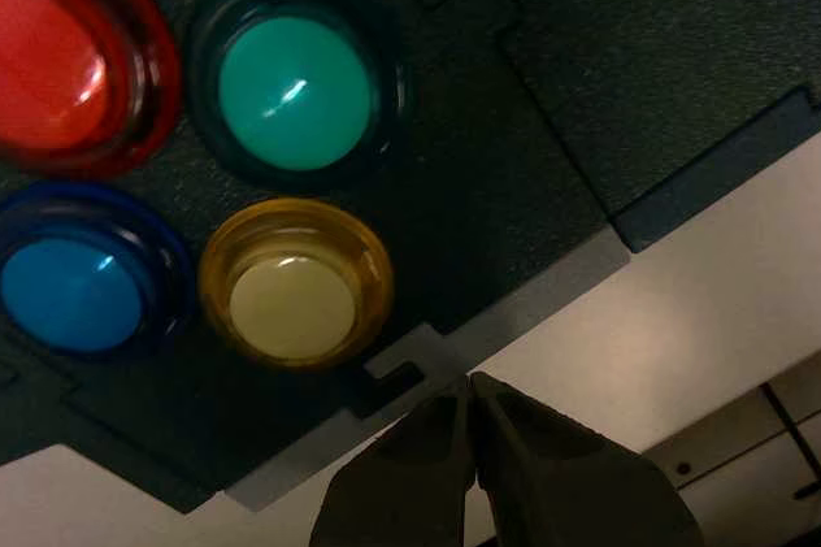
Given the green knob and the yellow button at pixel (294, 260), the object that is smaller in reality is the green knob.
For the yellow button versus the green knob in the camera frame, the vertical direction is down.
